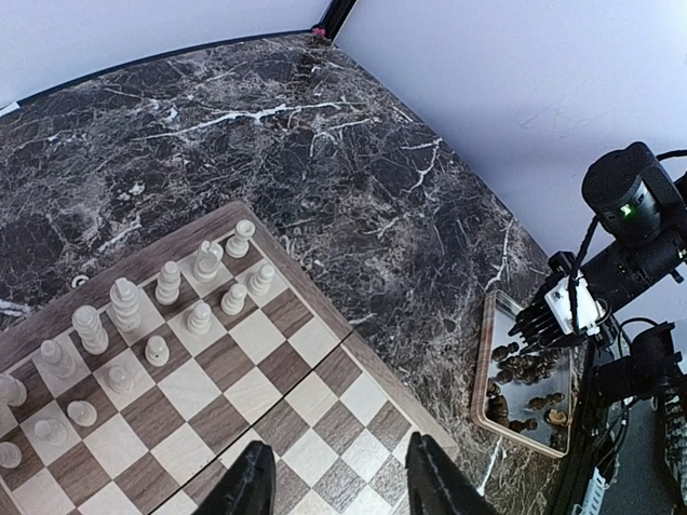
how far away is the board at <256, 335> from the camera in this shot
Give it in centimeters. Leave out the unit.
25.0
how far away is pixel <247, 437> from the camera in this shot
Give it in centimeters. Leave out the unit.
21.1
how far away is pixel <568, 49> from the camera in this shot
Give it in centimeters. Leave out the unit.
43.8
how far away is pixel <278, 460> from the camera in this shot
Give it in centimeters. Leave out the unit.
21.2
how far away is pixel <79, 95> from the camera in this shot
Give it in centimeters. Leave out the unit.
29.5
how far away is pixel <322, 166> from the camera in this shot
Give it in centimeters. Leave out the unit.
40.4
